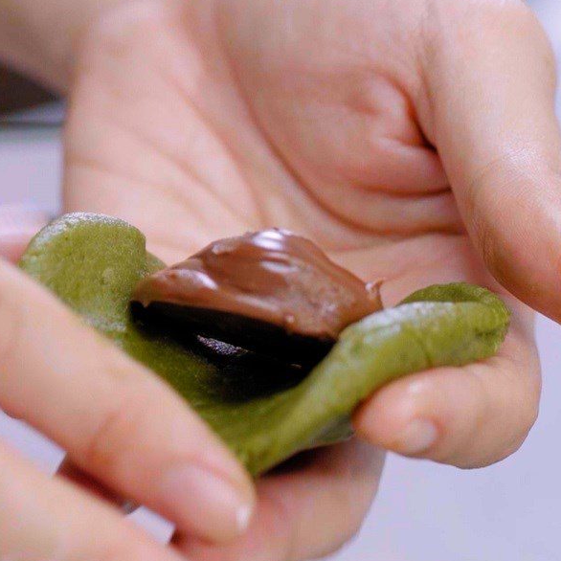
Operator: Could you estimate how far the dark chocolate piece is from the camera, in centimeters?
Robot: It's about 25.1 cm away.
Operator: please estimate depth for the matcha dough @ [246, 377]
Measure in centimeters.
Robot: It's roughly 26.5 cm from the lens.
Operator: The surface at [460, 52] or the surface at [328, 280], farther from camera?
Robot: It's the surface at [460, 52].
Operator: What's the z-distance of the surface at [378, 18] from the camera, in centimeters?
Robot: That's 33.0 cm.
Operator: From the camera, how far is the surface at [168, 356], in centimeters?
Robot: About 26.7 cm from the camera.
